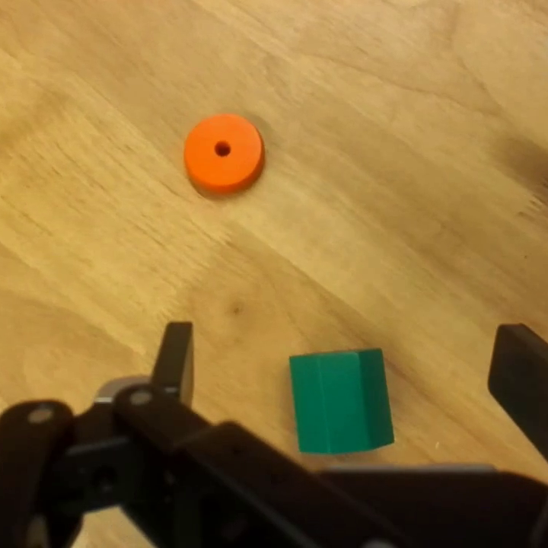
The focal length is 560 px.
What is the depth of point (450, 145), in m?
0.26
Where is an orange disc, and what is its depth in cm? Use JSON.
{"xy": [222, 145], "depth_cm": 25.8}
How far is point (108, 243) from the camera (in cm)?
26.5
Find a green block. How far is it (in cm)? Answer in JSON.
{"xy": [344, 425], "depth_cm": 20.8}
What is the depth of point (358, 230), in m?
0.25
